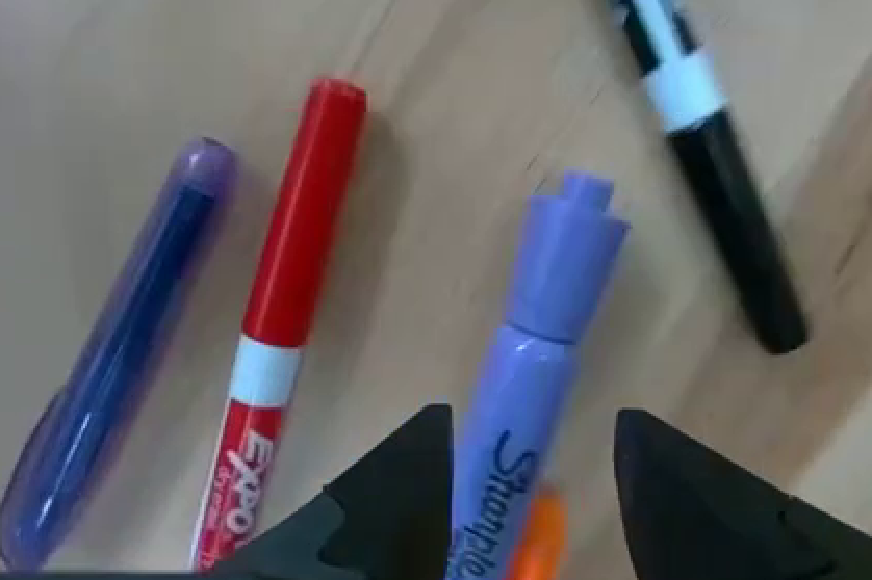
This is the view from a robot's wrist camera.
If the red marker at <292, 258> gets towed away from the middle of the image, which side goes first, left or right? left
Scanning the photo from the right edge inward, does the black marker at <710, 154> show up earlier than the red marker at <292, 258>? yes
